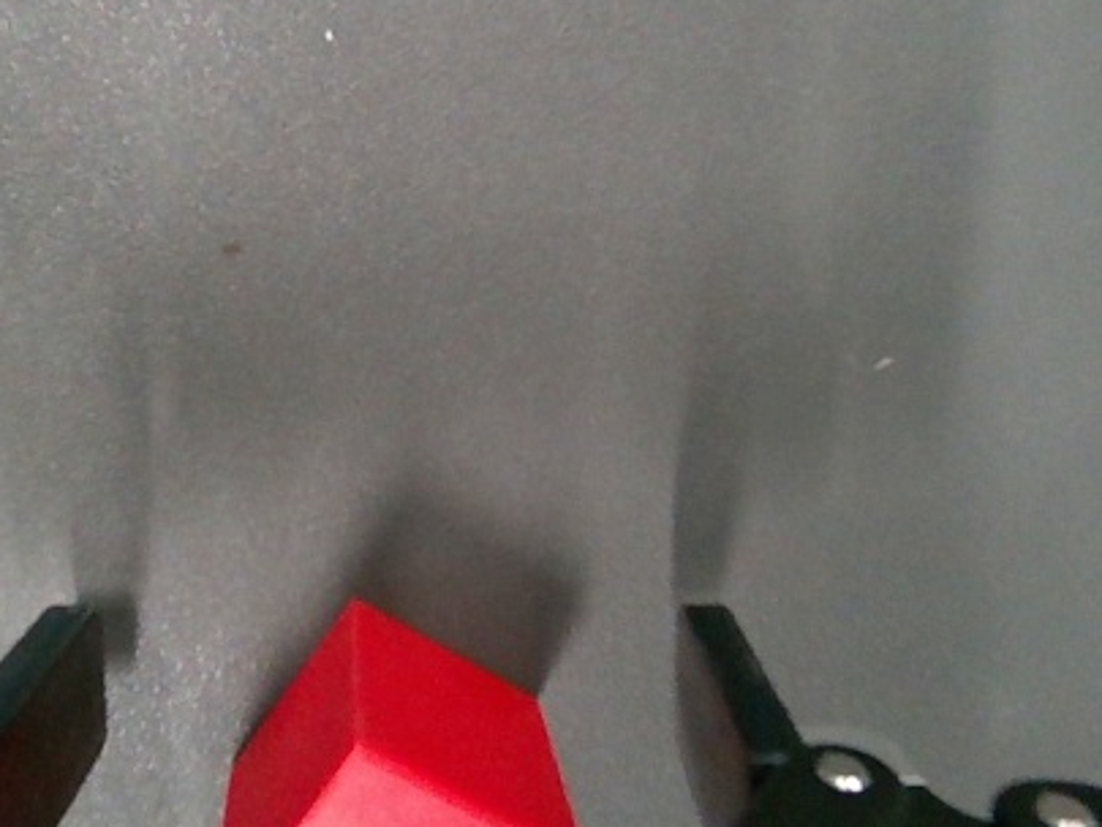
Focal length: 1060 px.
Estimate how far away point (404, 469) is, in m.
0.157
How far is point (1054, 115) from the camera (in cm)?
16.0
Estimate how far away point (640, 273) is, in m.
0.157
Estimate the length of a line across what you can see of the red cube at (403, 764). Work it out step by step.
Real size ≈ 4.6 cm
Endpoints: (238, 764), (556, 764)
Apparent size = 556 - 238 = 318 px
